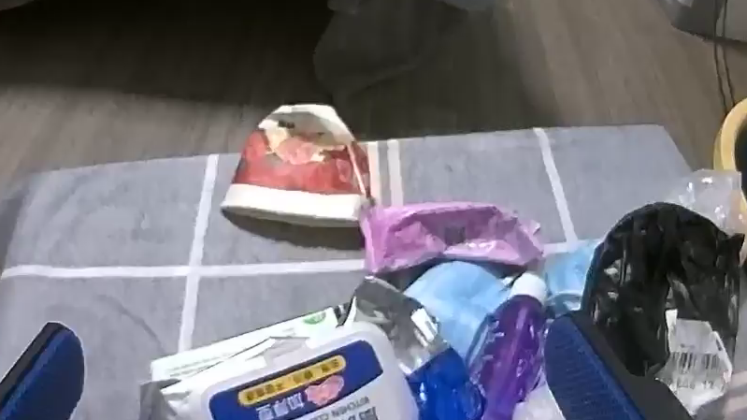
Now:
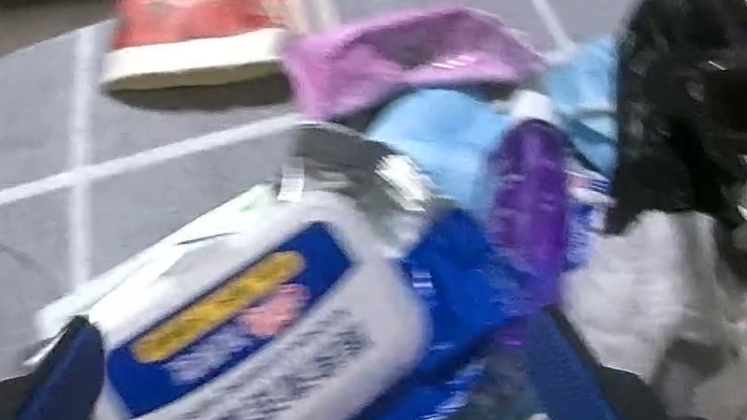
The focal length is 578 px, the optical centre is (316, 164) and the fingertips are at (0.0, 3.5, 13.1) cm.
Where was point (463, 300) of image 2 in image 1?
[443, 408]
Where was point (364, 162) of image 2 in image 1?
[399, 308]
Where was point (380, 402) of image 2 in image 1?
out of view
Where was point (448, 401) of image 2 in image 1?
out of view
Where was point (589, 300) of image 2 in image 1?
out of view
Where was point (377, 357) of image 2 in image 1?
out of view
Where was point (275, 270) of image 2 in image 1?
[331, 366]
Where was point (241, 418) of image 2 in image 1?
out of view
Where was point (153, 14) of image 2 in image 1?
[268, 163]
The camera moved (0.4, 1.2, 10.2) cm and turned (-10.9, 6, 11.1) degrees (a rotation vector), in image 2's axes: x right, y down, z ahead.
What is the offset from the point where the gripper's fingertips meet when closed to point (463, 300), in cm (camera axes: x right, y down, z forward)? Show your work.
Same point in image 1: (443, 408)
Lens distortion: too large to triangulate
Depth by eye ≈ 16.7 cm
Right of the camera ≈ 4.4 cm
Down from the camera ≈ 4.1 cm
Offset = (right, down, depth) - fingertips = (4.4, 4.1, 16.7) - (0.0, 3.5, 13.1) = (4.4, 0.6, 3.6) cm
Between the fingers? no
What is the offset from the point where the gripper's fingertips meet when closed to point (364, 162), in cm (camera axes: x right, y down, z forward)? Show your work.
Same point in image 1: (399, 308)
Lens distortion: too large to triangulate
Depth by eye ≈ 18.8 cm
Right of the camera = (x - centre x) * depth / focal length = (364 - 316) * 18.8 / 578 = 1.6 cm
Down from the camera = (y - centre y) * depth / focal length = (162 - 164) * 18.8 / 578 = -0.1 cm
Offset = (right, down, depth) - fingertips = (1.6, -0.1, 18.8) - (0.0, 3.5, 13.1) = (1.6, -3.6, 5.7) cm
Between the fingers? no
